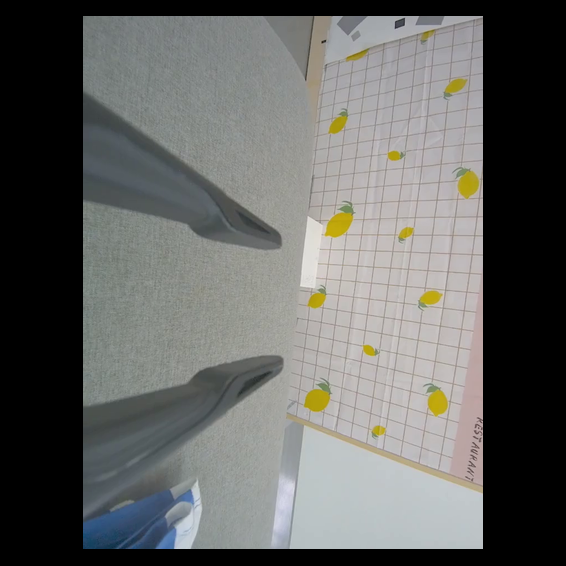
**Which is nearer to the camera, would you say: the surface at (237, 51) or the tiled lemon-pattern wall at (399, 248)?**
surface at (237, 51)

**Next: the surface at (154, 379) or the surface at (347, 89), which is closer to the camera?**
surface at (154, 379)

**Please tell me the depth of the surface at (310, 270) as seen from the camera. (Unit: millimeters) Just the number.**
886

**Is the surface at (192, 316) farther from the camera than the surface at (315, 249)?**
no

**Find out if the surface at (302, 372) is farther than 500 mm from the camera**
yes

